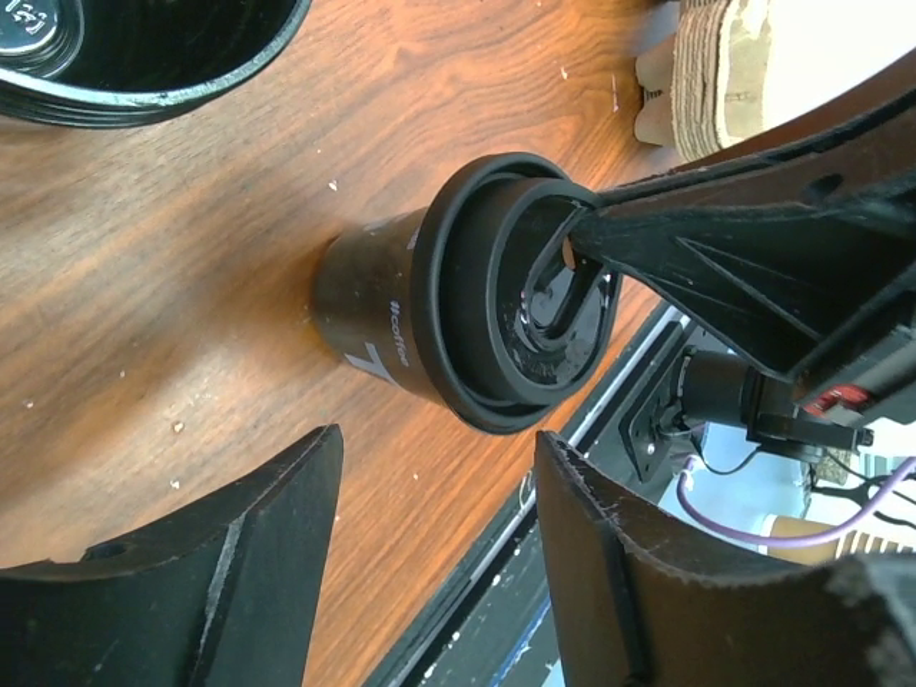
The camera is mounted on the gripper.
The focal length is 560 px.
Prompt: how far left-right is the black tapered takeout coffee cup at column 452, row 299 relative to the hand
Response: right: 0.004 m

Prompt: How far does the hand have to reach forward to get level with the black tapered takeout coffee cup at column 452, row 299?
Response: 0.035 m

